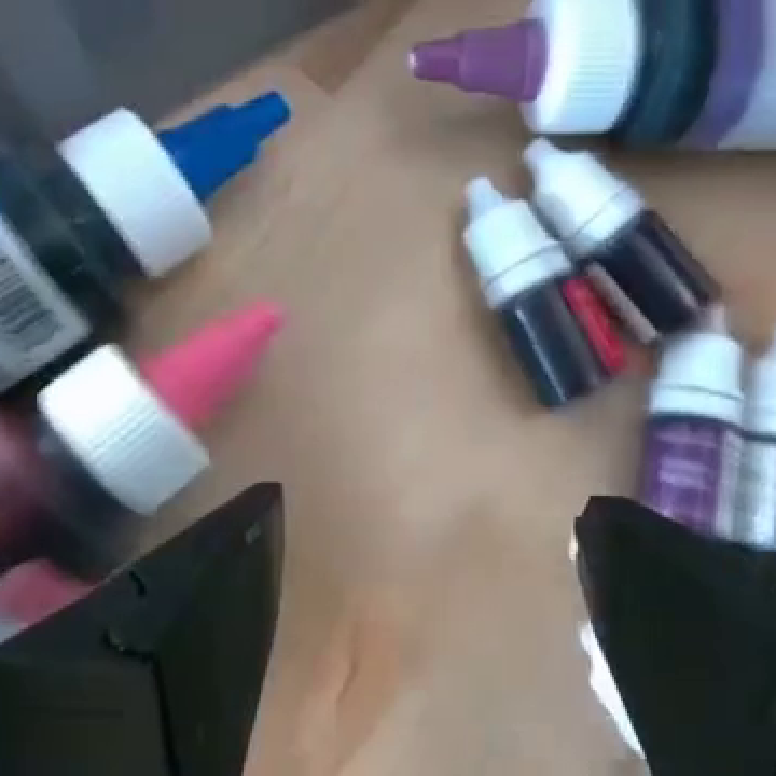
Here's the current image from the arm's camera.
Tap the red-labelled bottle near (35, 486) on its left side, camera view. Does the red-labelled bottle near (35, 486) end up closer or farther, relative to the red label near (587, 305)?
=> closer
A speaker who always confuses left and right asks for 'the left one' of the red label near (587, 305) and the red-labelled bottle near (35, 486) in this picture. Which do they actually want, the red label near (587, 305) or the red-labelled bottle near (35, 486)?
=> the red label
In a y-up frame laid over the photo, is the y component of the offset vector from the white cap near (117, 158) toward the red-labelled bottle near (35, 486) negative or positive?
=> negative
